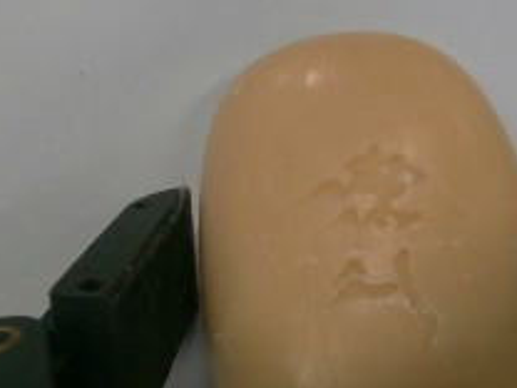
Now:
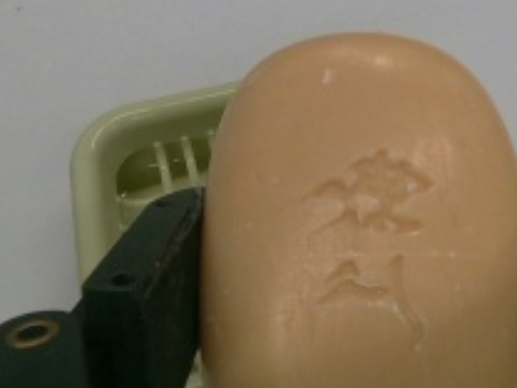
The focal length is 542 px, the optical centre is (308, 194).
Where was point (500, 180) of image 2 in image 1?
moved
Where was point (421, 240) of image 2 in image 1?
moved
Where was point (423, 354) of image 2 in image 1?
moved
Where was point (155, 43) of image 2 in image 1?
out of view
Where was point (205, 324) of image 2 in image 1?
on the gripper
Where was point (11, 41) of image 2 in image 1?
out of view
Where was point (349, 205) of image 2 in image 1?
moved
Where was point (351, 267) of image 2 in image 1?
moved
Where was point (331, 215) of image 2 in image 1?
moved
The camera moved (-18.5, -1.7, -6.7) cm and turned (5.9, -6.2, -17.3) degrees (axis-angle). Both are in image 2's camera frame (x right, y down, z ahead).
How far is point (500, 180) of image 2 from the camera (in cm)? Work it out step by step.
In image 1: it moved, so can't triangulate
Depth by eye ≈ 8.6 cm
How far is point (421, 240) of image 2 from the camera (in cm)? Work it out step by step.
In image 1: it moved, so can't triangulate
Depth by eye ≈ 7.7 cm
